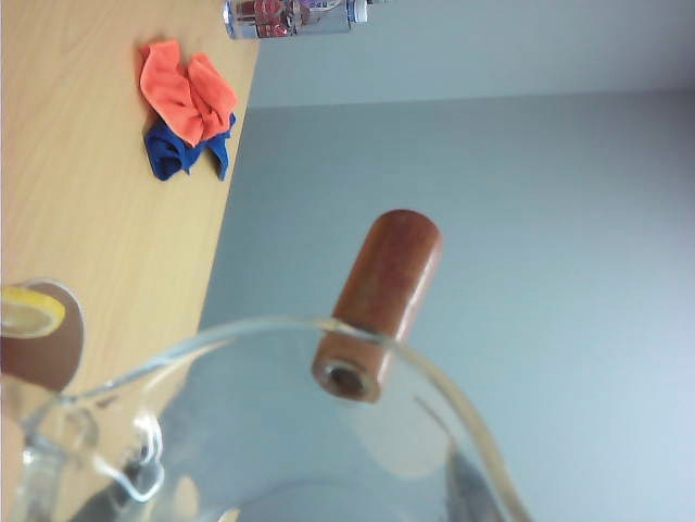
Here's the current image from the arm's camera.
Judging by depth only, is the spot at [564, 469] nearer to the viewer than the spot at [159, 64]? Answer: No.
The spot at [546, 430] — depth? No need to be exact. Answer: 1.6 metres.
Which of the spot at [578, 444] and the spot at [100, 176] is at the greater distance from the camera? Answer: The spot at [578, 444].
